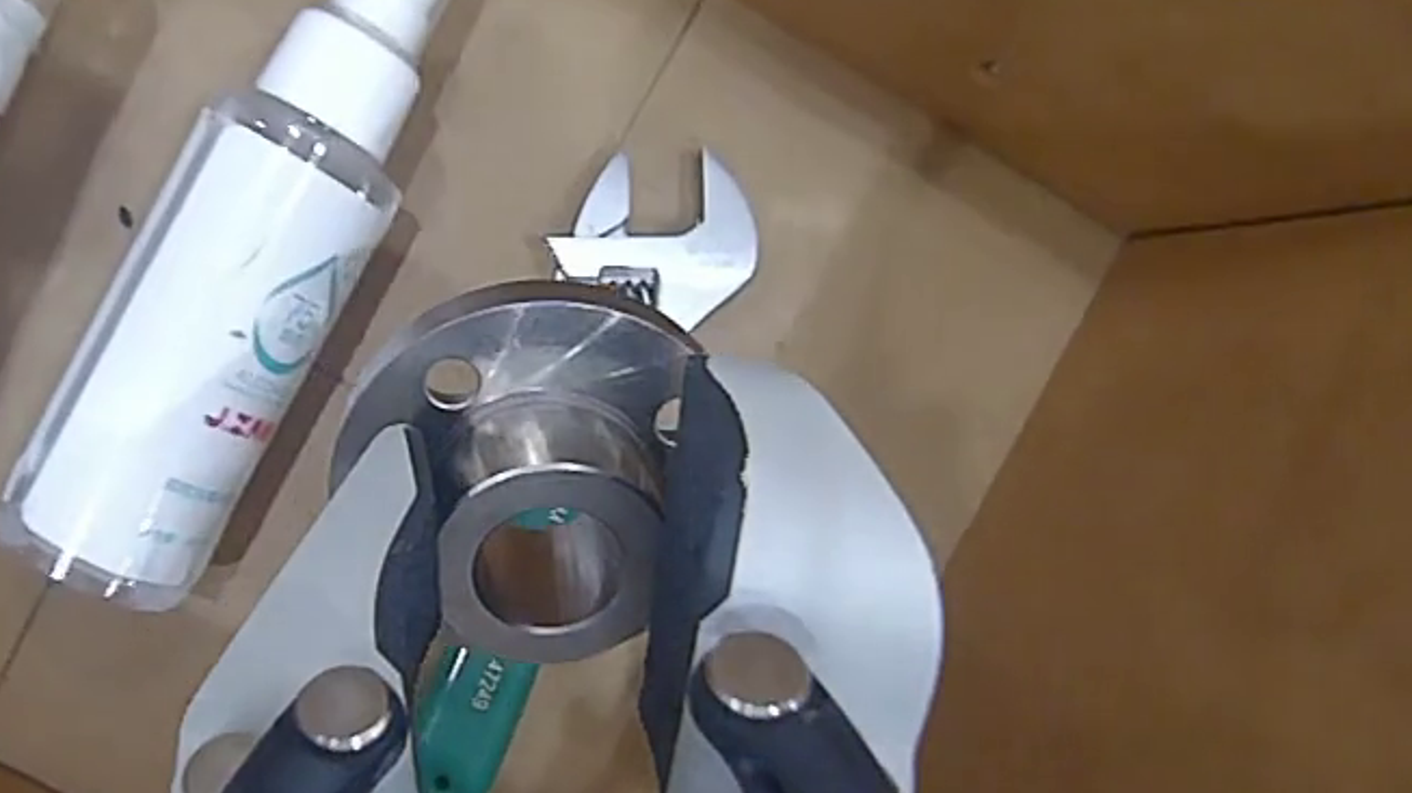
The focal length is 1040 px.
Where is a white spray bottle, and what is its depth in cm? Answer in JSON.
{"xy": [234, 305], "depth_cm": 18.2}
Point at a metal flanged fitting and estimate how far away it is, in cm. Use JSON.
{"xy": [541, 523], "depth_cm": 12.5}
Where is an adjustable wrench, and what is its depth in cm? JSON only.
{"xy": [703, 262], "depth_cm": 21.4}
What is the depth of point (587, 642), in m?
0.127
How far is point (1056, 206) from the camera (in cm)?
22.7
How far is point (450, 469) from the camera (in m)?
0.121
